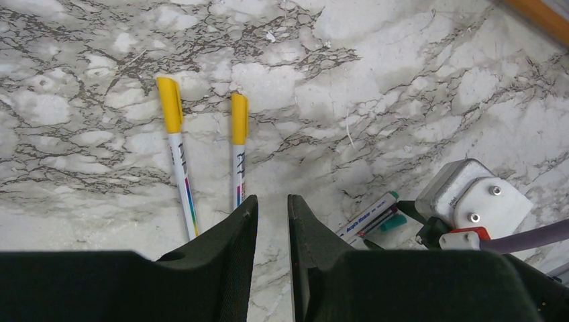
Sideways distance, fingertips to the yellow cap near (x=168, y=88)? [m] Answer in JSON. Count right as positive.

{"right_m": -0.080}

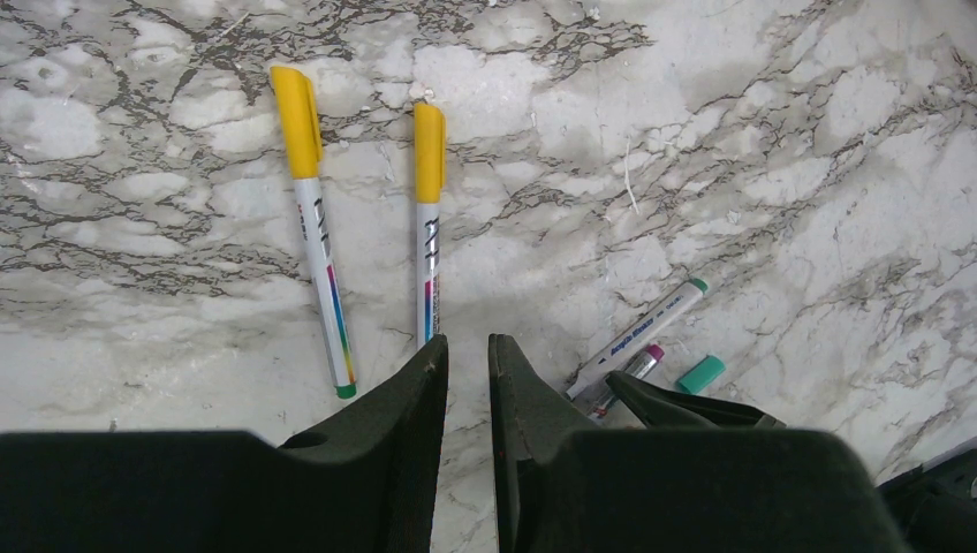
Sideways distance, fingertips to the teal cap near (x=710, y=368)? [m] Answer in JSON. Count right as positive.

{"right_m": 0.146}

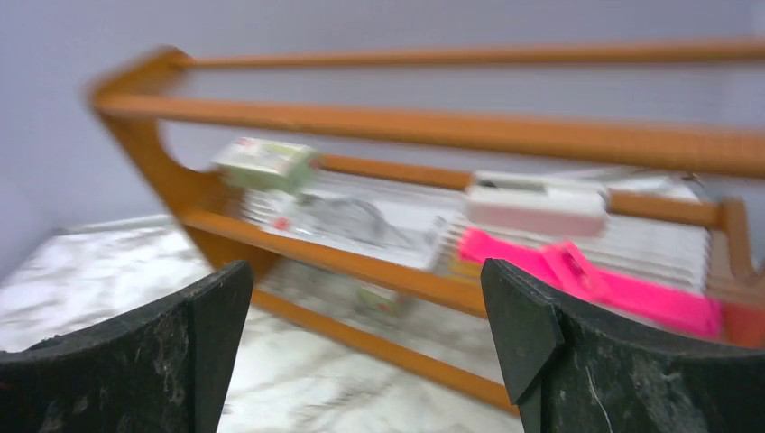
Sideways distance, fingertips to the small box near (x=263, y=164)? [m] Answer in JSON. Count right as positive.

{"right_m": -0.118}

